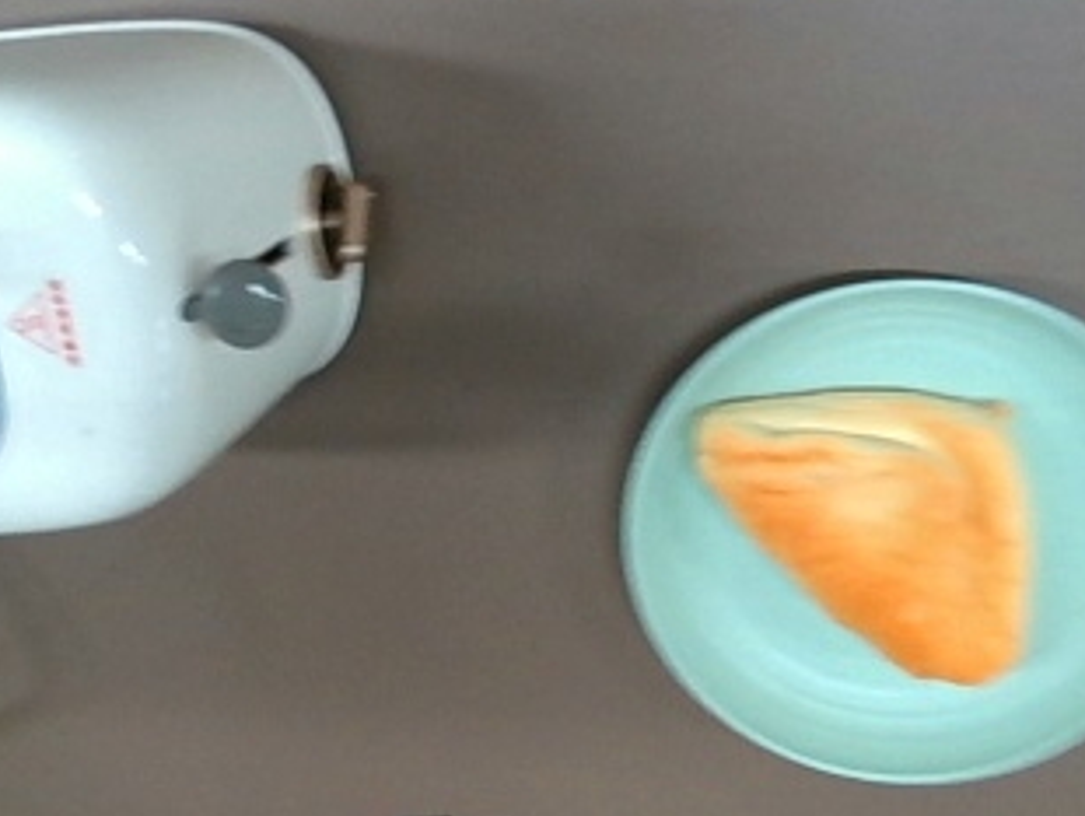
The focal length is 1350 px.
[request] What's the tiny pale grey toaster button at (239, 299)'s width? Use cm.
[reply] 2.3 centimeters
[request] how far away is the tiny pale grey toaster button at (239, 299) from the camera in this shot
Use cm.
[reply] 35.6 centimeters
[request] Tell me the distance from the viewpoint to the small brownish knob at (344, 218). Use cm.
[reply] 45.8 centimeters
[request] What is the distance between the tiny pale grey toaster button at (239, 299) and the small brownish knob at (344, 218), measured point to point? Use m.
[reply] 0.108 meters
